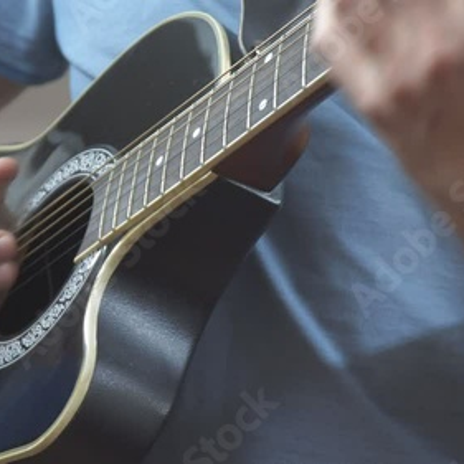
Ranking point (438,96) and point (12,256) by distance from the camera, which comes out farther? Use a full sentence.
Between point (438,96) and point (12,256), the object deeper in the scene is point (12,256).

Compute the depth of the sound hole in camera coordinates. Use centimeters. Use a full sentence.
The sound hole appears at a camera distance of 97.4 cm.

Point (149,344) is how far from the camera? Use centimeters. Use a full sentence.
The estimated depth of point (149,344) from the camera is 88.4 cm.

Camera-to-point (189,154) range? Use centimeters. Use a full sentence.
The distance from the camera to point (189,154) is 87.3 cm.

